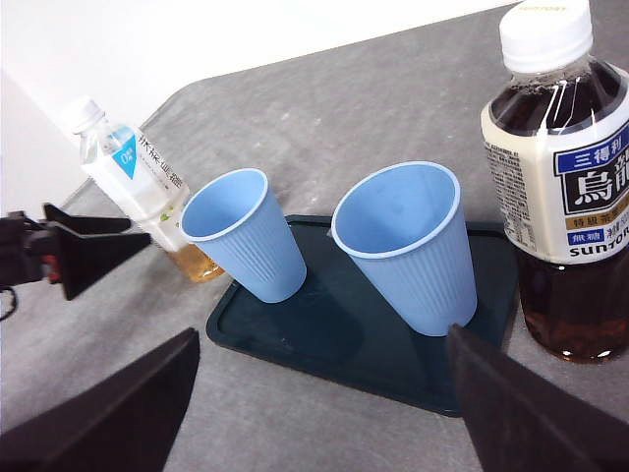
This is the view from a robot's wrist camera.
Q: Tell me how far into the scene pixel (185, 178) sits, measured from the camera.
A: About 66.5 cm.
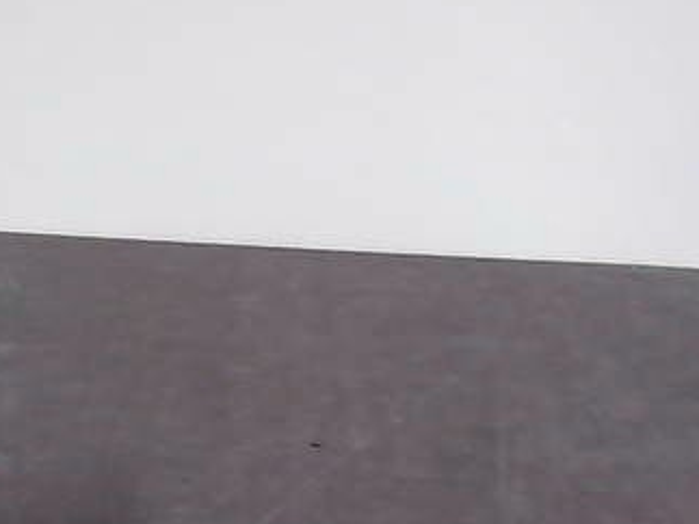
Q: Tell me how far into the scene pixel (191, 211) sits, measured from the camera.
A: About 71.8 cm.
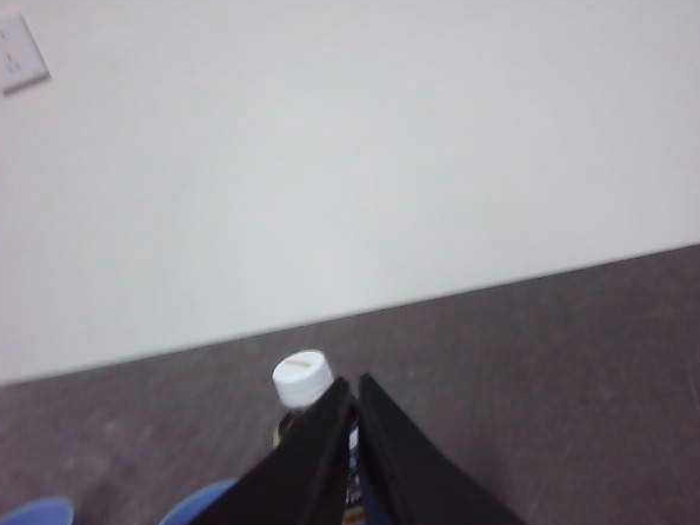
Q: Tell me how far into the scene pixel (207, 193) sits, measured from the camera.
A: About 76.4 cm.
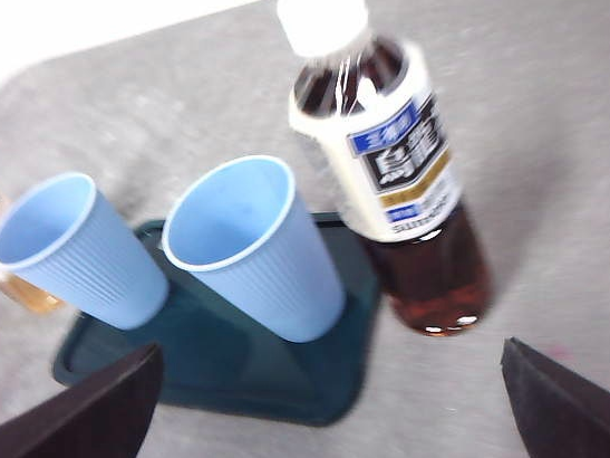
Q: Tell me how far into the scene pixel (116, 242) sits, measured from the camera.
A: About 36.0 cm.
